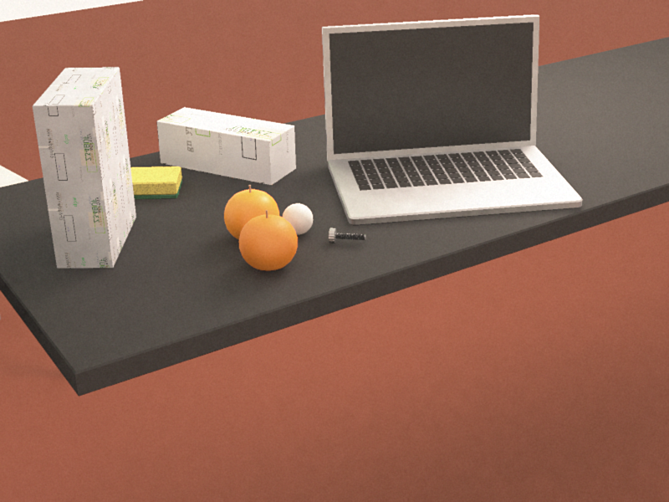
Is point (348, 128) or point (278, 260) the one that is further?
point (348, 128)

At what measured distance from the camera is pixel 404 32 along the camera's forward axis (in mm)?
1522

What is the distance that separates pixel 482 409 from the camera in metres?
2.348

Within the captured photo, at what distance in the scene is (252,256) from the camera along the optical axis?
125.0 cm

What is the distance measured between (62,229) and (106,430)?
112.6cm

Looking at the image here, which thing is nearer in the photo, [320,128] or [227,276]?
[227,276]

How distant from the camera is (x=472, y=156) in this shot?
5.153 feet

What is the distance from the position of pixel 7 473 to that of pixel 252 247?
3.896 feet

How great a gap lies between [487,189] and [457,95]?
0.181m

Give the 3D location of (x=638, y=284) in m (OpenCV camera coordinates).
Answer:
(0.821, 0.089, 2.856)

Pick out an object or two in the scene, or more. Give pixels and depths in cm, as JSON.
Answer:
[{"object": "ball", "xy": [298, 217], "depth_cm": 134.5}, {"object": "box", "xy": [227, 145], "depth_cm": 152.6}]

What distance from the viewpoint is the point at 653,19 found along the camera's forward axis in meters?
5.368

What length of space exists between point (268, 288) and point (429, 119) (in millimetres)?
463

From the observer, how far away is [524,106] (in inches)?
62.38

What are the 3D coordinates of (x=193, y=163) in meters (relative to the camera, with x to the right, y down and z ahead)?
(-0.209, -0.130, 1.571)

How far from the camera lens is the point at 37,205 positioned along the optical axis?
4.824 ft

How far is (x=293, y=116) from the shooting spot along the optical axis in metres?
4.137

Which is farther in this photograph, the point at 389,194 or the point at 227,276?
the point at 389,194
